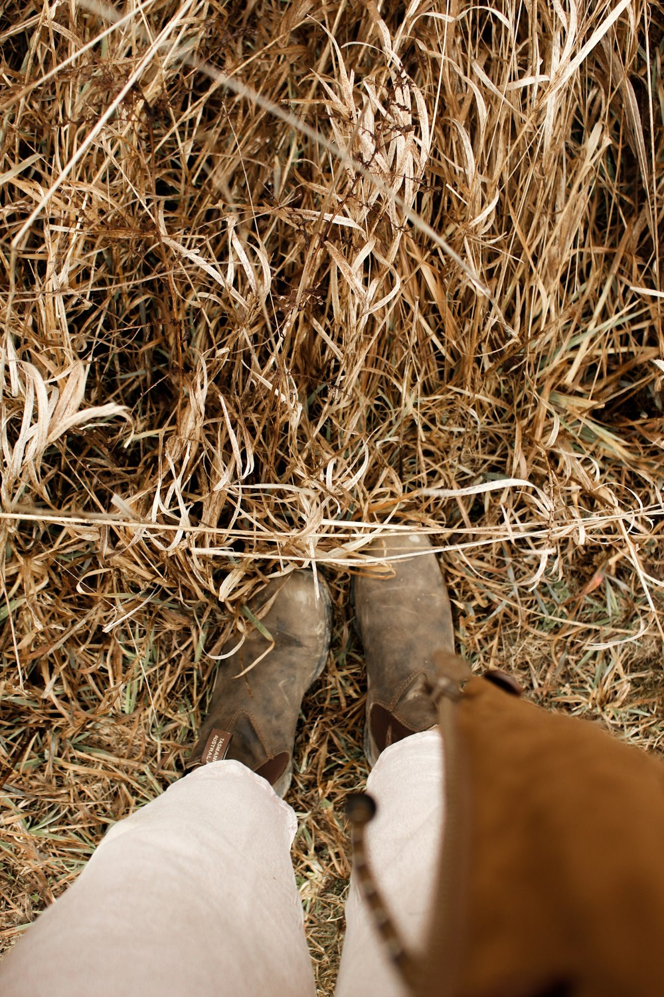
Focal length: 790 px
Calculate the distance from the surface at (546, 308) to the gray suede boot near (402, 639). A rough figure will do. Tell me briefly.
338 mm or so.
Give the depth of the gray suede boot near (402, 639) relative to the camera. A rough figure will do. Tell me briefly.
779 mm or so.
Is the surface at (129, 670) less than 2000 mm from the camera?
yes
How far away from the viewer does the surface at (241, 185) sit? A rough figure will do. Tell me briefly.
About 701 mm.
